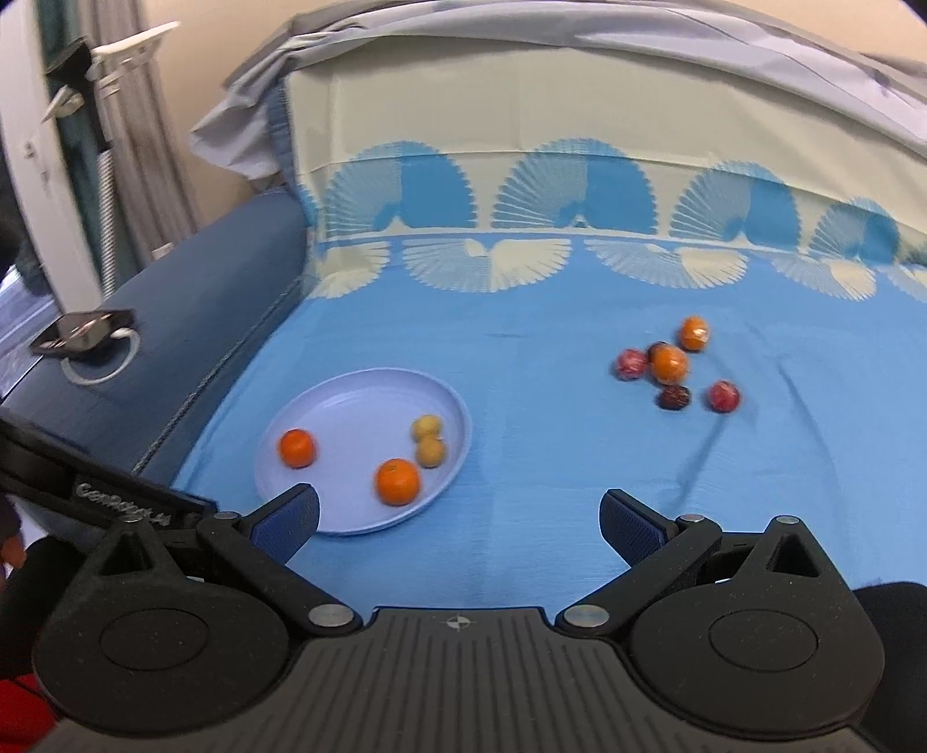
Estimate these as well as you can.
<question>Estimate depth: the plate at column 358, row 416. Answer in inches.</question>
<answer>16.8 in</answer>
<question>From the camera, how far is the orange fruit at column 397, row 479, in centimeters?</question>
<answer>33.1 cm</answer>
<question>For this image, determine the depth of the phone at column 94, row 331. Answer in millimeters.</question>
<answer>323 mm</answer>
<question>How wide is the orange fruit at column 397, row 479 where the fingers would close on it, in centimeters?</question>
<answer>3.6 cm</answer>
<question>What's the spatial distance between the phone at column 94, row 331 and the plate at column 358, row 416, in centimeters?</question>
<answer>30.5 cm</answer>
